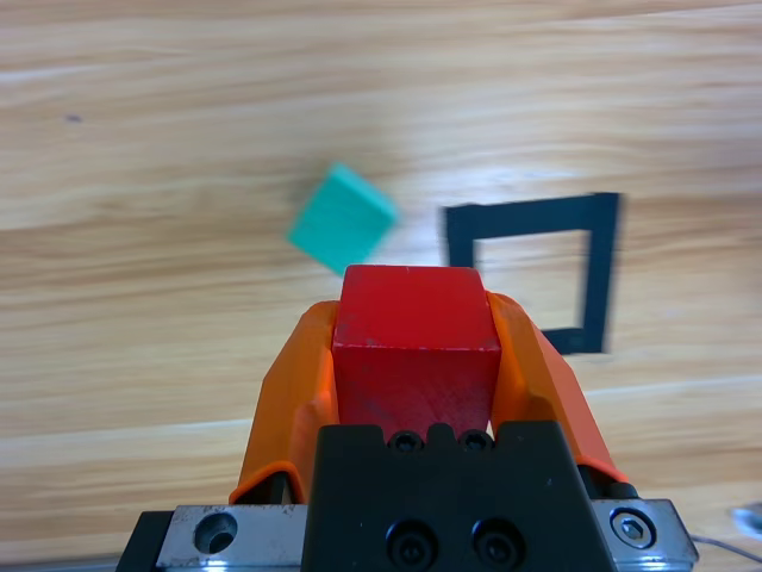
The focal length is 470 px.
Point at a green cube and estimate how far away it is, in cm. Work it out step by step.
Position in the image: (343, 219)
Endpoints: (309, 198), (377, 246)
Size in the image = √((377 − 309)² + (246 − 198)²) = 83 px
Physical size ≈ 3.8 cm
Distance from the camera = focal length × physical size ÷ size in the image = 470 × 3.8 ÷ 83 = 21.5 cm
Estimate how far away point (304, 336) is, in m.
0.119
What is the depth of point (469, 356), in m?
0.113
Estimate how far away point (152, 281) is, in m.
0.273
